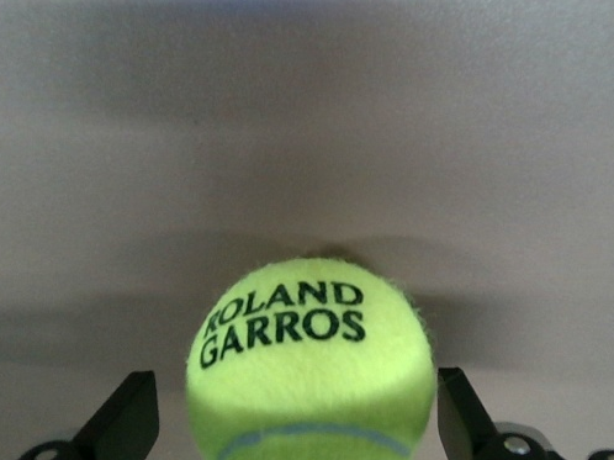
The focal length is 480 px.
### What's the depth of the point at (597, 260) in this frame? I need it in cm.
14.6 cm

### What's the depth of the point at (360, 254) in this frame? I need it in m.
0.151 m

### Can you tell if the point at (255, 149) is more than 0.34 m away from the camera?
No

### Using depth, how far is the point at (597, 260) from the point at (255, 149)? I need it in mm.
111 mm

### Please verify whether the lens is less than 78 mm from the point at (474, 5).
No

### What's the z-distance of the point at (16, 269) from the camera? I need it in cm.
16.4 cm

